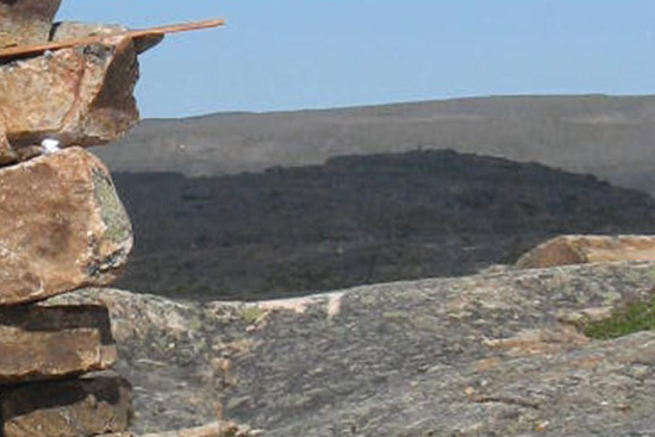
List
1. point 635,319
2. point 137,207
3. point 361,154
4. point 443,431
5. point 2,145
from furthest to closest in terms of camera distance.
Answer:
point 361,154
point 137,207
point 635,319
point 443,431
point 2,145

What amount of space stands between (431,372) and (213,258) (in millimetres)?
9853

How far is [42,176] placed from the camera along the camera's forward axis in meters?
10.4

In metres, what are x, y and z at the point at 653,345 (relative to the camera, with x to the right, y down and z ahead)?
(2.67, 1.05, 15.91)

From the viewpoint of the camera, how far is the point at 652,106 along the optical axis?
59259 millimetres

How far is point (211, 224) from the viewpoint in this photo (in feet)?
112

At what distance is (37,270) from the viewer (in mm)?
10333

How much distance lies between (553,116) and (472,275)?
118 feet

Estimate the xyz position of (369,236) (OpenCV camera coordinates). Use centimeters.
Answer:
(69, 29, 3183)

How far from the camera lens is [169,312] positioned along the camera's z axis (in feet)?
66.1

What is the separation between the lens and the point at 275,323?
19874 mm

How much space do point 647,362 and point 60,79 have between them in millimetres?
6521

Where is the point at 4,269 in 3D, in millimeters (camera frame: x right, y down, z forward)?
(-1713, 271, 10311)

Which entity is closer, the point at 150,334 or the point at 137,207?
the point at 150,334

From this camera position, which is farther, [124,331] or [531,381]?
[124,331]

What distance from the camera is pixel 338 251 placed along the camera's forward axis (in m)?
26.5

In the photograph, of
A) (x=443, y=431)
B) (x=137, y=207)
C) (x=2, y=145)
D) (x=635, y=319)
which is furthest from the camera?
(x=137, y=207)

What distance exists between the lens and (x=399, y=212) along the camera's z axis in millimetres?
35832

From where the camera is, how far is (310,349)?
18.9 metres

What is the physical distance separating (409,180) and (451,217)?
367 centimetres

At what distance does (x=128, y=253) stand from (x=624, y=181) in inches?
1446

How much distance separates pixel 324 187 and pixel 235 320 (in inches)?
712

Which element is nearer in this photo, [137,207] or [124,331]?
[124,331]
